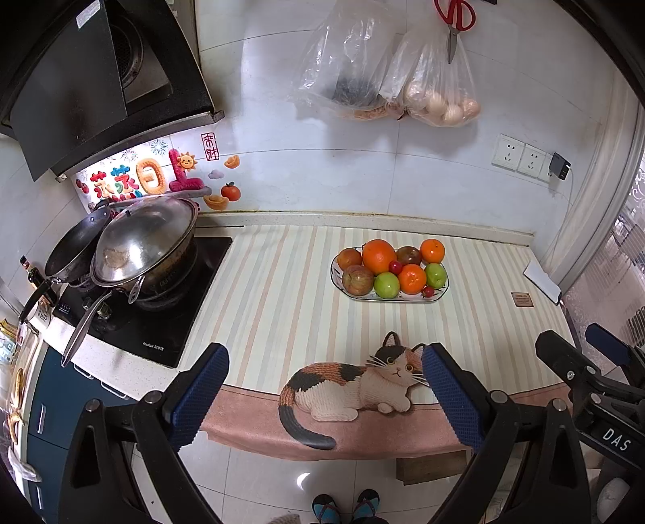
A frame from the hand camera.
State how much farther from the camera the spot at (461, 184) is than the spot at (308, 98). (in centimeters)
18.6
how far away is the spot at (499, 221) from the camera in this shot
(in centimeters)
61.6
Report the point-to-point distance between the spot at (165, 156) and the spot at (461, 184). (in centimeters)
83.2
